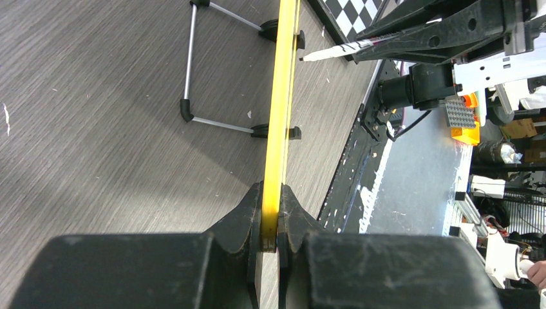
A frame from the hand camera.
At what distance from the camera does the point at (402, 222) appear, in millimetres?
Roughly 618 millimetres from the viewpoint.
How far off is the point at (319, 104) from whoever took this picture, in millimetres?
It's about 470 millimetres away.
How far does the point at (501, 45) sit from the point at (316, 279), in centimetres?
Best guess: 24.9 centimetres.
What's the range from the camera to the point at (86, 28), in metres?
That's 0.263 metres.
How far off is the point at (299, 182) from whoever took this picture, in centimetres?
Roughly 42.8 centimetres.
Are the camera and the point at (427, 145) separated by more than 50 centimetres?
yes
